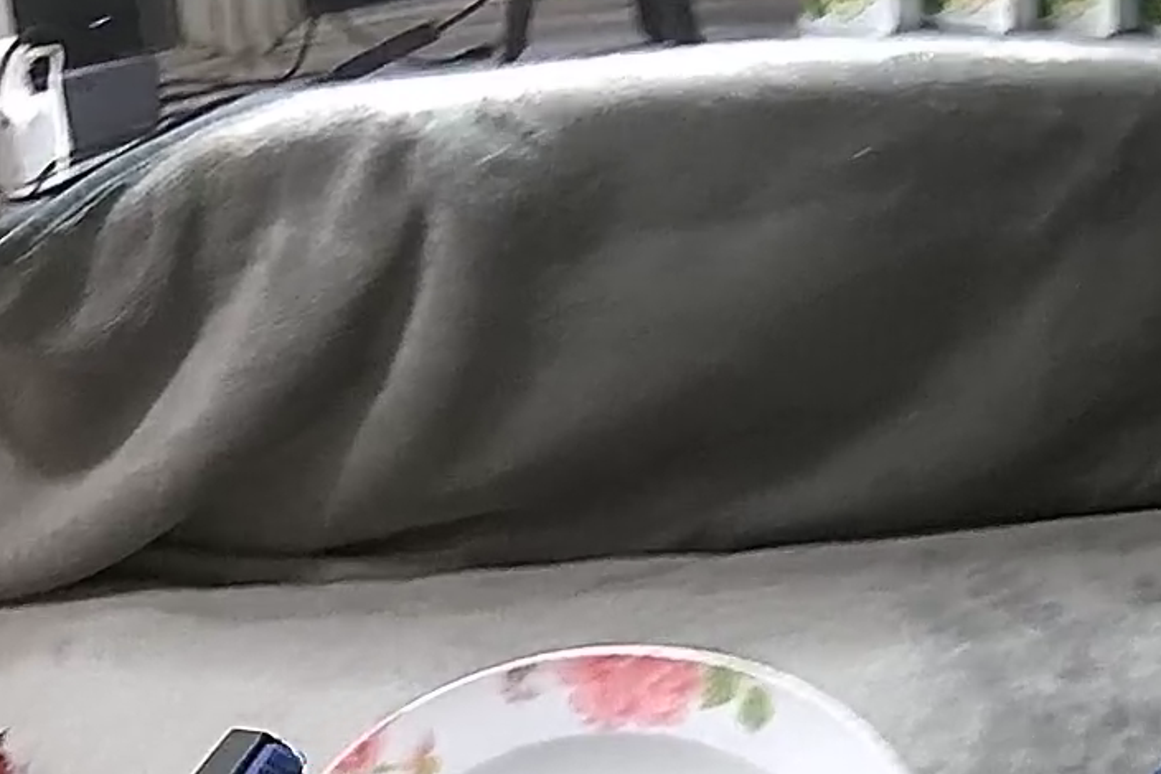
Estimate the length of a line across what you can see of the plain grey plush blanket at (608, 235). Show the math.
True size ≈ 19.8 cm
Opposite edges: (596, 62), (632, 553)
Size in the image = √((632 − 596)² + (553 − 62)²) = 492 px
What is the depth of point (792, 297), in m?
0.37
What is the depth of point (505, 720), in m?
0.31
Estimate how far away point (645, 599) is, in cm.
39.5
